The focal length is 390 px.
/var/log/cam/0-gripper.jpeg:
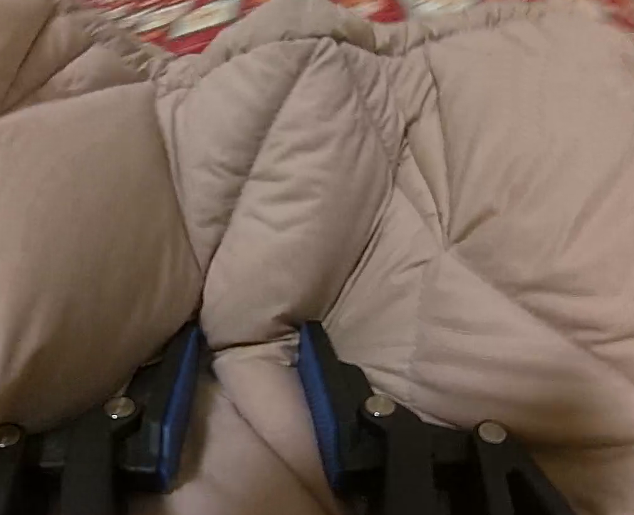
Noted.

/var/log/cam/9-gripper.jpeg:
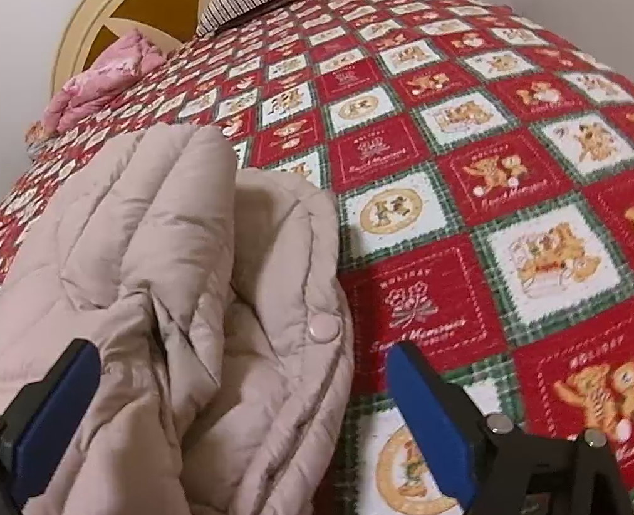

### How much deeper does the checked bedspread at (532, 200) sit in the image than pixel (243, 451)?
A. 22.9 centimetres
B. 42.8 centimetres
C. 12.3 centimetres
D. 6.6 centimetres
C

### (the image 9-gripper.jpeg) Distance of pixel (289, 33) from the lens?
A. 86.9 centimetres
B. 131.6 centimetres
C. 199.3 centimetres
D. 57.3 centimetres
A

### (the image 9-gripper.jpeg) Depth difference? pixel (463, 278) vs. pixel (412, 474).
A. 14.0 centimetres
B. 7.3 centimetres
B

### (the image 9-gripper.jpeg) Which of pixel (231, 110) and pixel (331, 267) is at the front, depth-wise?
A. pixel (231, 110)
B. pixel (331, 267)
B

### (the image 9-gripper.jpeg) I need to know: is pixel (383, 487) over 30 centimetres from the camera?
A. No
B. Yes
A

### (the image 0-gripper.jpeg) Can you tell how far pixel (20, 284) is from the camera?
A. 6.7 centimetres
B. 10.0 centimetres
A

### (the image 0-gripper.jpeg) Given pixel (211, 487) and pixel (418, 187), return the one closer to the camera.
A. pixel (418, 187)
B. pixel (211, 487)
B

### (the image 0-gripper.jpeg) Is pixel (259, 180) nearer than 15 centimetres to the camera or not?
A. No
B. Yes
B

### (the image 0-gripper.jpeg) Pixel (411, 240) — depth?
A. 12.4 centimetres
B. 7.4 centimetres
A

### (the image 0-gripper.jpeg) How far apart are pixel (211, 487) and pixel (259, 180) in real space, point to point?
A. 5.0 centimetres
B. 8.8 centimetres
B

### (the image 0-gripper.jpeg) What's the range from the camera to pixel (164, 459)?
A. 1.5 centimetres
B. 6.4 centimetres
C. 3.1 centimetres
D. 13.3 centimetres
B

